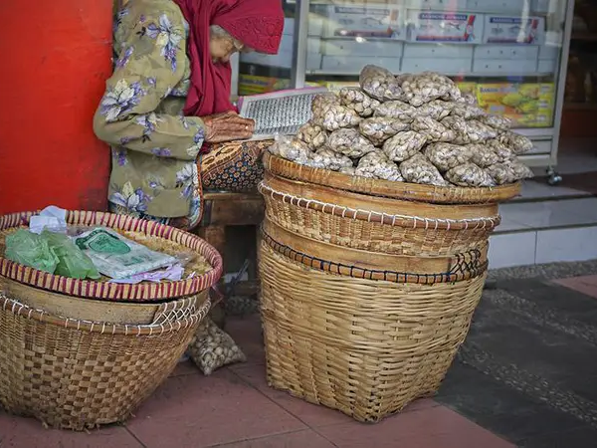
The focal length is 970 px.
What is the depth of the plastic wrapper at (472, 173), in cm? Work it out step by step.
Opposite edges: (444, 176), (492, 177)
Actual size ≈ 14.8 cm
Size in the image = √((492 − 444)² + (177 − 176)²) = 48 px
Depth = focal length × actual size ÷ size in the image = 970 × 14.8 ÷ 48 = 299.1 cm
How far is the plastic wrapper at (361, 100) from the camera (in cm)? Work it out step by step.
Opposite edges: (338, 89), (374, 111)
Actual size ≈ 13.6 cm
Size in the image = √((374 − 338)² + (111 − 89)²) = 42 px
Depth = focal length × actual size ÷ size in the image = 970 × 13.6 ÷ 42 = 314.1 cm
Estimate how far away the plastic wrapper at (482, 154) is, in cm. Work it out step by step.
Opposite edges: (465, 146), (500, 160)
Actual size ≈ 12.2 cm
Size in the image = √((500 − 465)² + (160 − 146)²) = 38 px
Depth = focal length × actual size ÷ size in the image = 970 × 12.2 ÷ 38 = 311.4 cm
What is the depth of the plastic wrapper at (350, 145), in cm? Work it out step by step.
Opposite edges: (330, 133), (374, 150)
Actual size ≈ 15.0 cm
Size in the image = √((374 − 330)² + (150 − 133)²) = 47 px
Depth = focal length × actual size ÷ size in the image = 970 × 15.0 ÷ 47 = 309.6 cm
